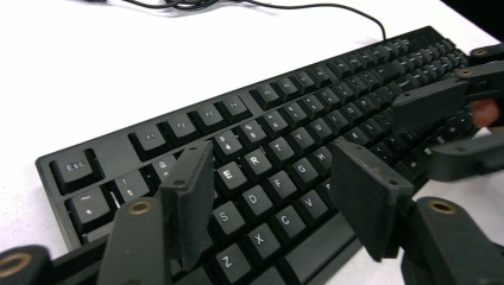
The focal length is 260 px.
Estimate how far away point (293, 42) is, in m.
0.263
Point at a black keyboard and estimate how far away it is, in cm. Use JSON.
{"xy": [284, 241], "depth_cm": 13.3}
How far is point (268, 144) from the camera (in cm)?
15.8
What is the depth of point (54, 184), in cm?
11.9
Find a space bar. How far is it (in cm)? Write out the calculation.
Position in the image: (301, 264)
Endpoints: (307, 239), (326, 262)
Apparent size = √((326 − 307)² + (262 − 239)²) = 30 px
True size ≈ 1.5 cm
Depth = focal length × true size / apparent size = 260 × 1.5 / 30 = 13.0 cm
